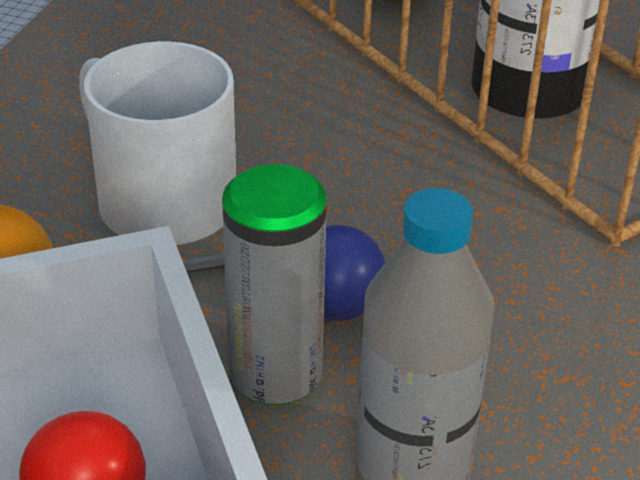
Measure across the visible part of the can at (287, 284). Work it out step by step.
Actual span ≈ 5.1 cm
Endpoints: (226, 284), (324, 284)
Span in the image = 324 − 226 = 98 px
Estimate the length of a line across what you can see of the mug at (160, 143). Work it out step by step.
Actual span ≈ 8.9 cm
Endpoints: (91, 145), (234, 141)
Span in the image = √((234 − 91)² + (145 − 141)²) = 143 px
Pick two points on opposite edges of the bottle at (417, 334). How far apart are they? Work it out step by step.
Actual span ≈ 5.8 cm
Endpoints: (363, 331), (489, 339)
Span in the image = √((489 − 363)² + (339 − 331)²) = 126 px
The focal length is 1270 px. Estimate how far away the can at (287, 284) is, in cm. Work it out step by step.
Distance = focal length × actual span / span in the image = 1270 × 5.1 / 98 = 66.1 cm
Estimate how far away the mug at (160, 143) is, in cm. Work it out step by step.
Distance = focal length × actual span / span in the image = 1270 × 8.9 / 143 = 79.0 cm
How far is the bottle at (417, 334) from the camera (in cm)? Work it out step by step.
Distance = focal length × actual span / span in the image = 1270 × 5.8 / 126 = 58.5 cm
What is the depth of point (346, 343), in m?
0.75
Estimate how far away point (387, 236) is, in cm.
82.5
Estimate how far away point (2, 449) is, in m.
0.68
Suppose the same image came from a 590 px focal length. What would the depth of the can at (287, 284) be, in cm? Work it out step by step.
Distance = focal length × actual span / span in the image = 590 × 5.1 / 98 = 30.7 cm
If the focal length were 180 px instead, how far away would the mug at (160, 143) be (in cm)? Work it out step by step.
Distance = focal length × actual span / span in the image = 180 × 8.9 / 143 = 11.2 cm
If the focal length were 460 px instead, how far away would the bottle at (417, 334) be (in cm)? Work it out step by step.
Distance = focal length × actual span / span in the image = 460 × 5.8 / 126 = 21.2 cm
